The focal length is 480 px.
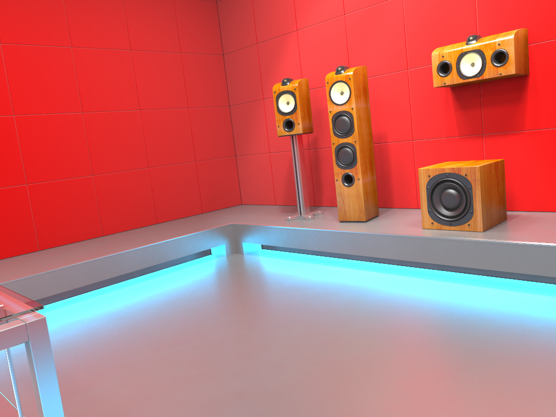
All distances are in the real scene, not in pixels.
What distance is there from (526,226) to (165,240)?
2.30 m

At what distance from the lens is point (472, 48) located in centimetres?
284

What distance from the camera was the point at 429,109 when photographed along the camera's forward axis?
3340mm

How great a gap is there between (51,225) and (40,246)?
17cm

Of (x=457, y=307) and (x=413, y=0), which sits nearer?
(x=457, y=307)

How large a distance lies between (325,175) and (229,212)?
1007 mm

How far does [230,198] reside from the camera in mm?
4858

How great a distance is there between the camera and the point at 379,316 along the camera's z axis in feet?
7.38

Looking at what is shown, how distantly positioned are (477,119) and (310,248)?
1.38 m

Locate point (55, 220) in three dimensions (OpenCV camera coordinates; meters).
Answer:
(-1.70, 0.09, 3.66)

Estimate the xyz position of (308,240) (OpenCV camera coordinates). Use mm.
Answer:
(209, 217, 3287)

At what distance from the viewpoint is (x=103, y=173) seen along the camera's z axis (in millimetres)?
3924

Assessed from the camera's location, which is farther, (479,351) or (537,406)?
(479,351)

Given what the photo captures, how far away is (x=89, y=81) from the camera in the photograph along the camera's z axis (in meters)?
3.83

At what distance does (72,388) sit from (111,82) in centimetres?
276

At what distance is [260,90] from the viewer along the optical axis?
4.48 metres

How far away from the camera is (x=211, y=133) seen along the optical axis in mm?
4676

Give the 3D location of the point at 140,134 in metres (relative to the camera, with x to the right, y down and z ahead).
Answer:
(-1.19, -0.63, 4.15)

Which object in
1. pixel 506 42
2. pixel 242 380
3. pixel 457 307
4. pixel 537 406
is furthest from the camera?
pixel 506 42

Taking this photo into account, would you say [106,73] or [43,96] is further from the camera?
[106,73]

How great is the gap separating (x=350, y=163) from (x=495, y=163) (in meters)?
0.90

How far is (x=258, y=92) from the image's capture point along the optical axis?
4.50 meters

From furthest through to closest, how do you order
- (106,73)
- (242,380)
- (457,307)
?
1. (106,73)
2. (457,307)
3. (242,380)
